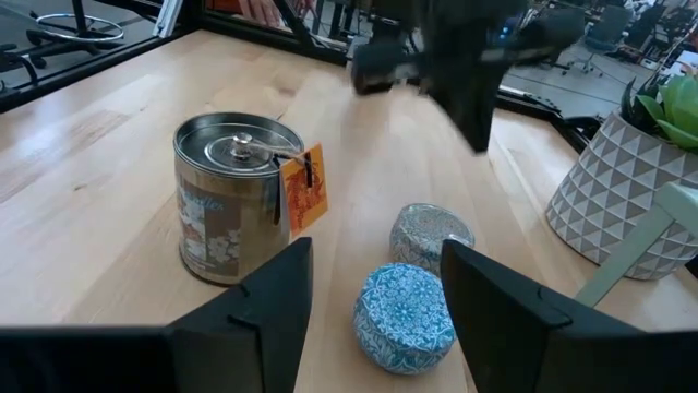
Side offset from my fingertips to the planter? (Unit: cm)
right 23.8
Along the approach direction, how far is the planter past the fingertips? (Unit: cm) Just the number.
20.5
